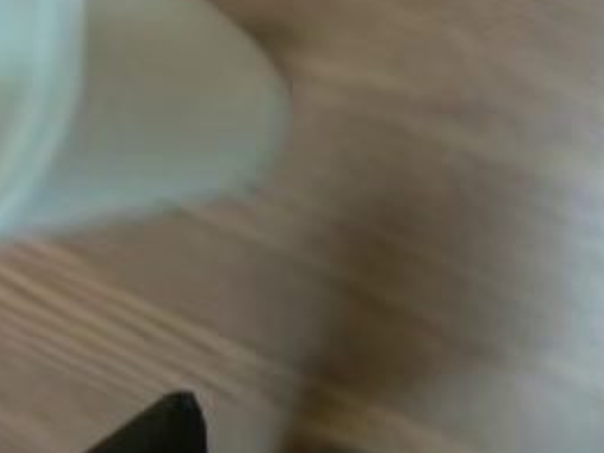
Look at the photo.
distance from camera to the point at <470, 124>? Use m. 0.287 meters.
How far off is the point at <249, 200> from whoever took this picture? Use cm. 31.3 centimeters.
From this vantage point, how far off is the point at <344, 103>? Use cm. 30.0 centimeters.
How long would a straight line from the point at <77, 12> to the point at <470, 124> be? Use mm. 175 millimeters.
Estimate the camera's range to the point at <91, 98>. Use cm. 15.8 centimeters.
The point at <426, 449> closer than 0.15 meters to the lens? No.
